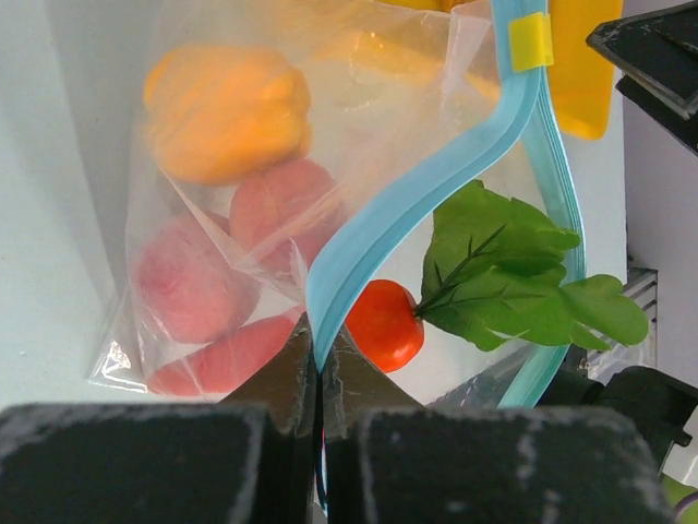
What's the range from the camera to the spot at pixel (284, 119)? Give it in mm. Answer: 243 millimeters.
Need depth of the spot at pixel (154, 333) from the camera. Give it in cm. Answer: 27.5 centimeters.
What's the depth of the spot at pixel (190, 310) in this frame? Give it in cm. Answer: 26.3 centimeters.
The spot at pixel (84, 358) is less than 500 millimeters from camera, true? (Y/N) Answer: Y.
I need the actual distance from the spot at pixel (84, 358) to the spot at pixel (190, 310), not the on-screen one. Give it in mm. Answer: 70 millimeters.
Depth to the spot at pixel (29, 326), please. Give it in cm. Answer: 24.7 centimeters.
